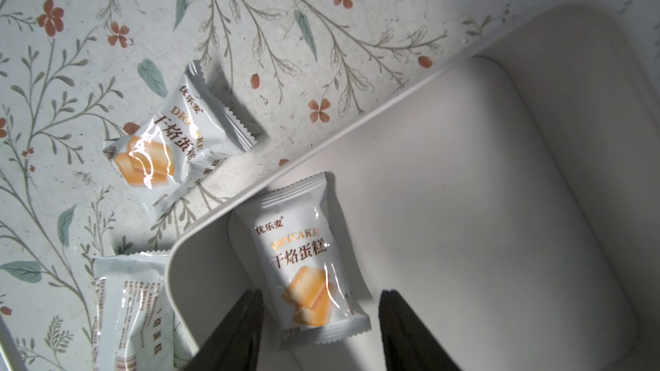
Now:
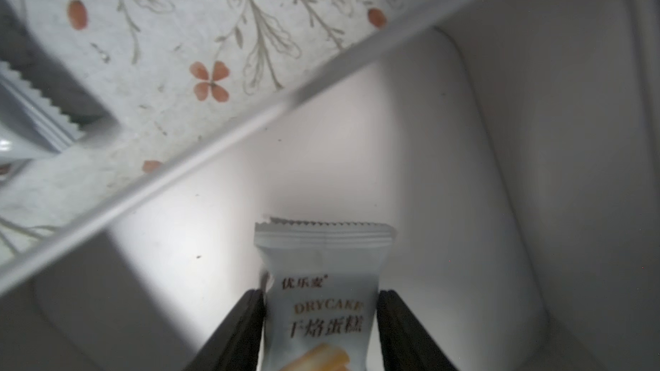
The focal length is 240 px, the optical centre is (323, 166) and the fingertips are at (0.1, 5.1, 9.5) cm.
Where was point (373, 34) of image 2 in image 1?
[423, 72]
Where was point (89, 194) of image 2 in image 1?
[250, 179]
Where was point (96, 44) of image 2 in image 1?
[262, 95]
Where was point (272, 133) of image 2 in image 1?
[369, 132]
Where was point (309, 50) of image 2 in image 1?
[379, 86]
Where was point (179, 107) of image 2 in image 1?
[301, 126]
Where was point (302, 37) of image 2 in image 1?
[374, 79]
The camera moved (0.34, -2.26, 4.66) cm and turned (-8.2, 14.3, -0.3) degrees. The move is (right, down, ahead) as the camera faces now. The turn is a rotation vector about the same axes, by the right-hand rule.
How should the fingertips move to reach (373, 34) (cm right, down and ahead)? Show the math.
Same point in image 1: (423, 72)
Lens distortion: small, but non-square pixels can throw off triangulation
Depth by eye ≈ 9.2 cm
Right of the camera ≈ 1.9 cm
Down from the camera ≈ -4.7 cm
Offset = (right, down, depth) − fingertips = (1.9, -4.7, 9.2) − (0.1, 5.1, 9.5) = (1.8, -9.8, -0.3) cm
Would the fingertips close on that exact spot? no
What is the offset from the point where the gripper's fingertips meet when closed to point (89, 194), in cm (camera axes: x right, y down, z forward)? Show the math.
Same point in image 1: (250, 179)
Lens distortion: small
Without the rotation = (250, 179) rotated by (8.2, -14.3, 0.3) degrees = (177, 143)
Shift in x = 177 − 89 = 88 px
Pixels from centre = 177 − 323 = -146 px
Depth = (focal length × move right − pixels from centre × move ahead) ÷ shift = (240 × 0.34 − (-146) × 4.66) ÷ 88 = (81.6 − (-680.36)) ÷ 88 = 761.96 ÷ 88 = 8.7 cm
Right of the camera = (x − centre x) × depth ÷ focal length = (89 − 323) × 8.7 ÷ 240 = -8.5 cm
Down from the camera = (y − centre y) × depth ÷ focal length = (194 − 166) × 8.7 ÷ 240 = 1.0 cm
Offset = (right, down, depth) − fingertips = (-8.5, 1.0, 8.7) − (0.1, 5.1, 9.5) = (-8.6, -4.1, -0.8) cm
Would the fingertips close on that exact spot? no
